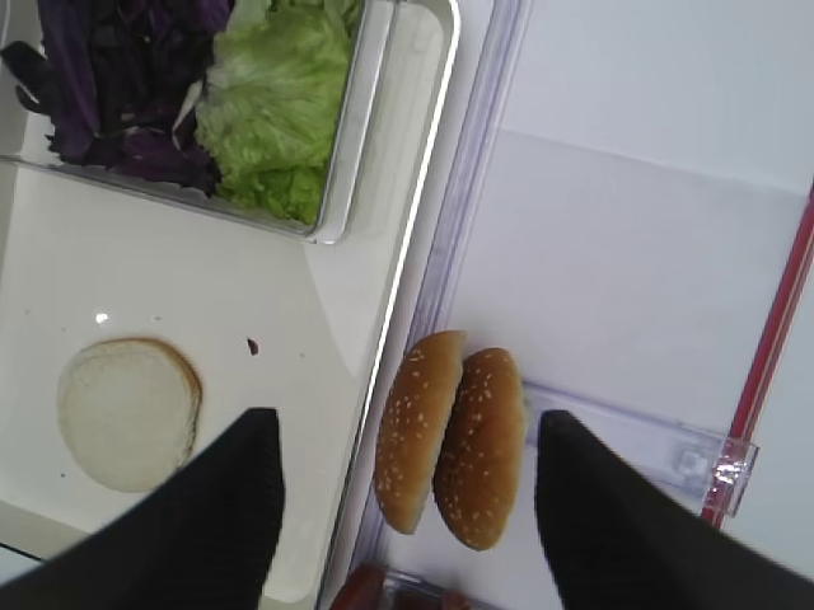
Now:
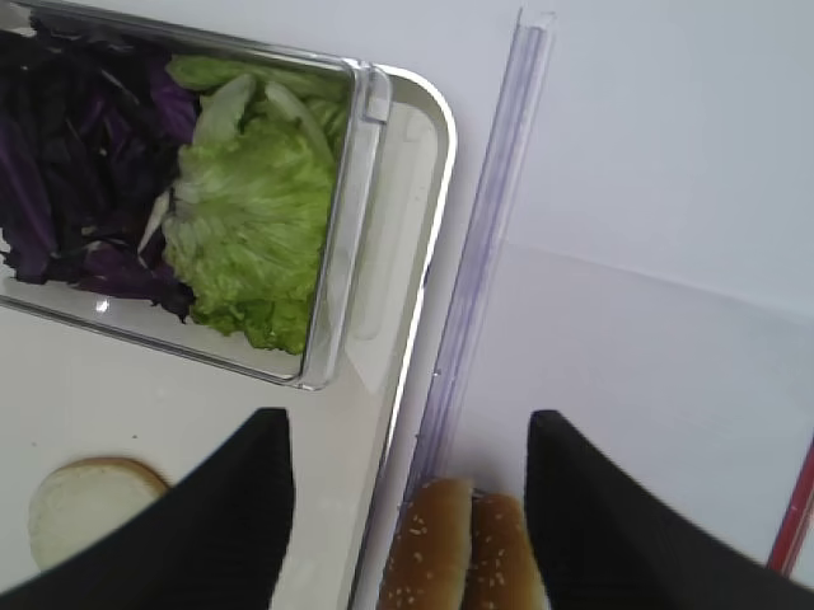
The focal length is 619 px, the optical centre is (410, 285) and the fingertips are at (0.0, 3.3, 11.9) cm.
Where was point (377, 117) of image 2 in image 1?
out of view
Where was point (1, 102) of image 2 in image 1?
out of view
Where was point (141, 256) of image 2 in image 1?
[175, 134]
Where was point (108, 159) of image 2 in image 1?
[150, 46]
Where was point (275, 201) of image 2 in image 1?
[297, 81]
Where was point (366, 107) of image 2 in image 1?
out of view
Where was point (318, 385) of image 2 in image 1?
[332, 240]
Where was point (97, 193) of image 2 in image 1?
[138, 80]
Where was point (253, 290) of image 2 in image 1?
[274, 160]
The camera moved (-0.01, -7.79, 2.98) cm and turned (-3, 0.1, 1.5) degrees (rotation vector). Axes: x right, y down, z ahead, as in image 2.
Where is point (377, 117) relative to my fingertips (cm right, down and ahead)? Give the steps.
In image 1: out of view, so can't triangulate
Depth by eye ≈ 24.2 cm
Right of the camera = (x − centre x) × depth ÷ focal length = (377 − 410) × 24.2 ÷ 619 = -1.3 cm
Down from the camera = (y − centre y) × depth ÷ focal length = (117 − 285) × 24.2 ÷ 619 = -6.6 cm
From the fingertips = (right, down, depth) − fingertips = (-1.3, -6.6, 24.2) − (0.0, 3.3, 11.9) = (-1.3, -9.9, 12.3) cm
Between the fingers? no
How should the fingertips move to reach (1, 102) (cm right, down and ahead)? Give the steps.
In image 1: out of view, so can't triangulate
Depth by eye ≈ 27.1 cm
Right of the camera ≈ -17.7 cm
Down from the camera ≈ -8.0 cm
From the fingertips = (right, down, depth) − fingertips = (-17.7, -8.0, 27.1) − (0.0, 3.3, 11.9) = (-17.7, -11.3, 15.2) cm
Between the fingers? no
